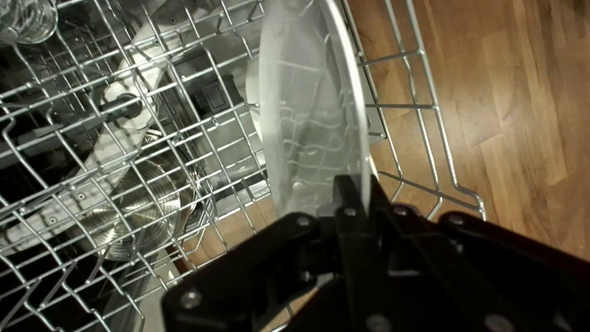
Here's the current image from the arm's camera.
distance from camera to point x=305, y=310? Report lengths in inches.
3.3 in
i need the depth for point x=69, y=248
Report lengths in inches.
15.8 in
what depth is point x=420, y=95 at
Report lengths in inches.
44.2 in
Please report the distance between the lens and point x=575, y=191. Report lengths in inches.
53.9 in
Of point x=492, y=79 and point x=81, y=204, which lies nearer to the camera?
point x=81, y=204
